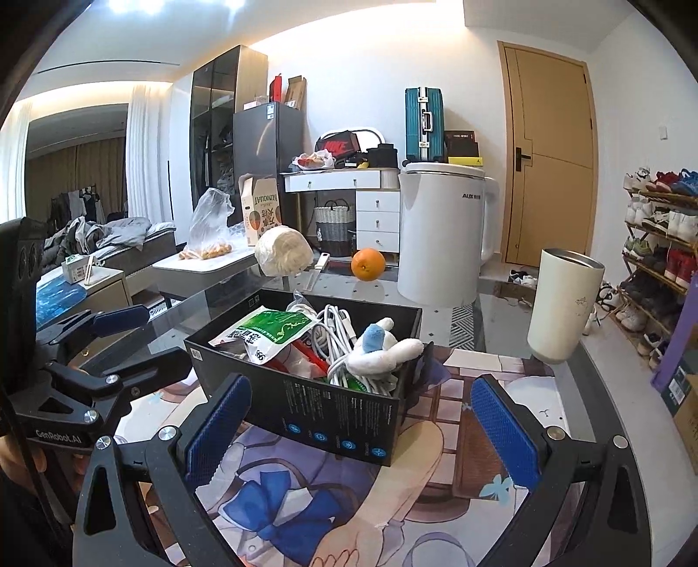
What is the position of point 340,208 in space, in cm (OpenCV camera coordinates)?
(-17.7, -76.2, 207.9)

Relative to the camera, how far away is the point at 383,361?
0.502 feet

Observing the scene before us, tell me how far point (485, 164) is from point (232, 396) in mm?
2441

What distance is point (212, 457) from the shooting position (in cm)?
6.6

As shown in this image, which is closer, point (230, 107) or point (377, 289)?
point (377, 289)

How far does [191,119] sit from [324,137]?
172.2cm

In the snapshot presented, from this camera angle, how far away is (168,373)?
0.11 metres

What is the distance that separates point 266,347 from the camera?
0.18m

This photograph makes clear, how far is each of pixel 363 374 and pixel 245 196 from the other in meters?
1.24

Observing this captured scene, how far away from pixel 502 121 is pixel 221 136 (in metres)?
2.75

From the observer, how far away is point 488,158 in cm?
186.0

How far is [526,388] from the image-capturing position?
0.760 ft

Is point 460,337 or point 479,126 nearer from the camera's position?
point 460,337

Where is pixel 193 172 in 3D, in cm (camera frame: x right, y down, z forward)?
(-190.8, -146.9, 234.0)

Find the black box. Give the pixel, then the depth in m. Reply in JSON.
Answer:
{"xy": [331, 418], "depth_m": 0.157}

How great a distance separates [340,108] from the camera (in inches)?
80.80

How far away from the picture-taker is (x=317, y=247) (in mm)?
2465
